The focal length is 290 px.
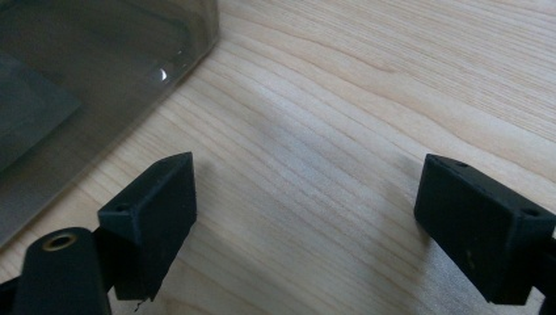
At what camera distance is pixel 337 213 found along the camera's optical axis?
101 mm

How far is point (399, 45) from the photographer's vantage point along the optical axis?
14.1 cm

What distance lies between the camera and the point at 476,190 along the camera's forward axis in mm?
68

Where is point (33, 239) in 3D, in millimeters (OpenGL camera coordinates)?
(-84, -28, -97)

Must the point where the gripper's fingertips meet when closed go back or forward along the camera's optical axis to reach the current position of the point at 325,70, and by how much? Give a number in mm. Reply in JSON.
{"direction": "forward", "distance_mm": 21}

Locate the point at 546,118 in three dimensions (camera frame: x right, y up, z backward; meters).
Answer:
(0.114, 0.016, -0.120)

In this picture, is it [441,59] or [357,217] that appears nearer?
[357,217]

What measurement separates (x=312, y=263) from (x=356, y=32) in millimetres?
115

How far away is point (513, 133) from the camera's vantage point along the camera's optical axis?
11.7 cm

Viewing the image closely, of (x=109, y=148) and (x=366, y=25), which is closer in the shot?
(x=109, y=148)

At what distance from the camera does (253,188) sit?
0.347 ft

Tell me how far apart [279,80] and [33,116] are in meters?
0.105

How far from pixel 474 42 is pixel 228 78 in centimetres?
12.3

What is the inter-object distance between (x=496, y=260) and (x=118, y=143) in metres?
0.128

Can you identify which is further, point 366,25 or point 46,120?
point 366,25

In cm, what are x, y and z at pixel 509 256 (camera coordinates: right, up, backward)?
(4.9, -2.1, -6.0)

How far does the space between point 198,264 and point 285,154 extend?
0.165 feet

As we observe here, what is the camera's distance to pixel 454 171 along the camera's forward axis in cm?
7.5

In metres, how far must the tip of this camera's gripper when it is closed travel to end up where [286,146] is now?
0.012

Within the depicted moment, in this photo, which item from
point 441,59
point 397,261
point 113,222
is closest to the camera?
point 113,222

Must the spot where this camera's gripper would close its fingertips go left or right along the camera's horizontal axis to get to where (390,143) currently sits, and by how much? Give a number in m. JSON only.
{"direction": "right", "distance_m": 0.036}

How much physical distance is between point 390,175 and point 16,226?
0.445 ft

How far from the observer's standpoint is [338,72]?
132 millimetres

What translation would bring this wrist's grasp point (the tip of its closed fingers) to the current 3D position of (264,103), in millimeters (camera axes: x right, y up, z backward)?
(-15, 30, -12)

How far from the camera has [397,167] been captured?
0.360 feet

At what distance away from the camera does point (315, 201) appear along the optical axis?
0.103 metres

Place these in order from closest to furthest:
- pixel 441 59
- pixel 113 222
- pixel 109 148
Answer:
pixel 113 222
pixel 109 148
pixel 441 59
